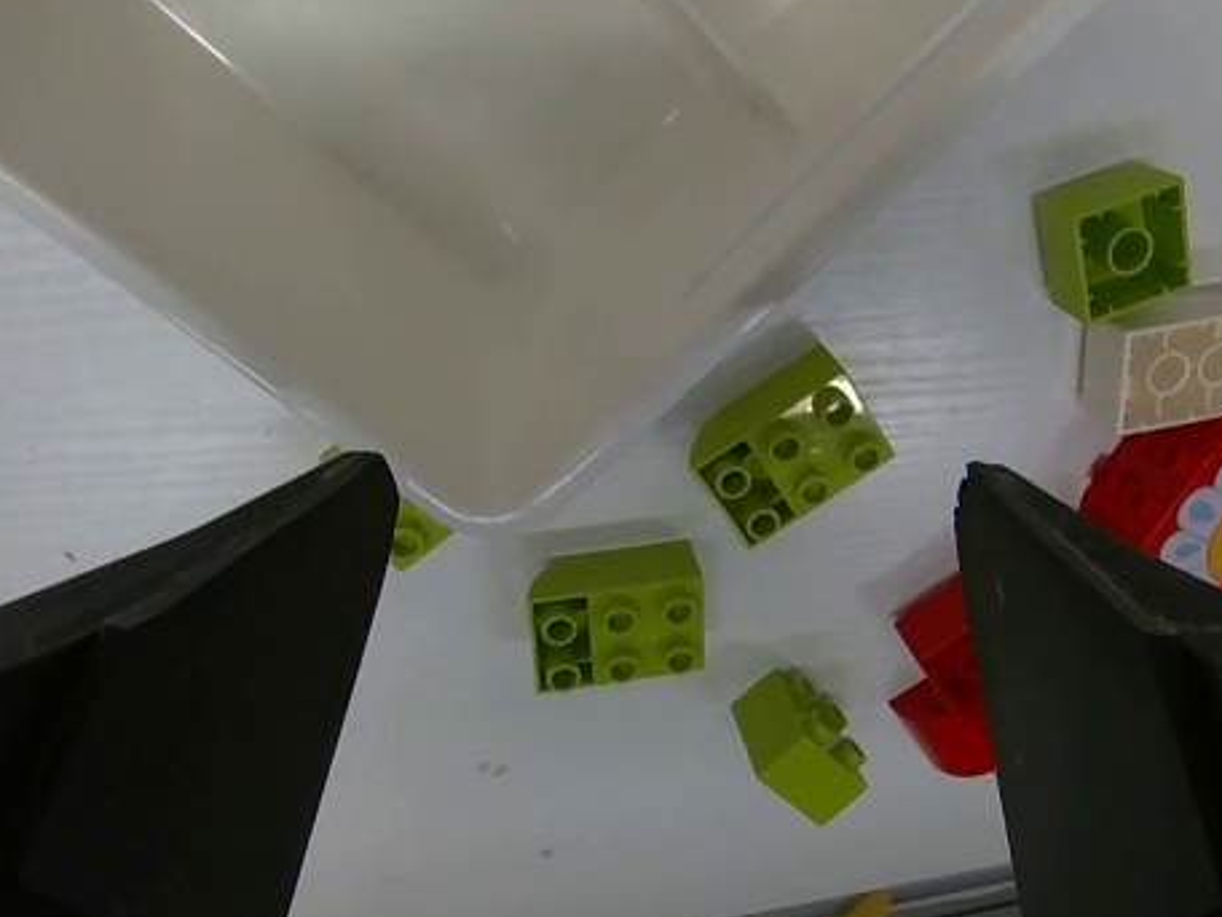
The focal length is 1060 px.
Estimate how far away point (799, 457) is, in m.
0.271
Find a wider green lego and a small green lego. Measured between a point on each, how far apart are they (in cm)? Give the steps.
Wider green lego: pixel (797, 438), depth ≈ 26.9 cm
Small green lego: pixel (1113, 229), depth ≈ 27.1 cm
Offset across the image ≈ 9.8 cm
Depth offset = 27.1 − 26.9 = 0.2 cm
Distance = √(offset across the image² + depth offset²) = √(9.8² + 0.2²) = 9.8 cm
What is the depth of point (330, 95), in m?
0.232
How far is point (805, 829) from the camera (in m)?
0.354
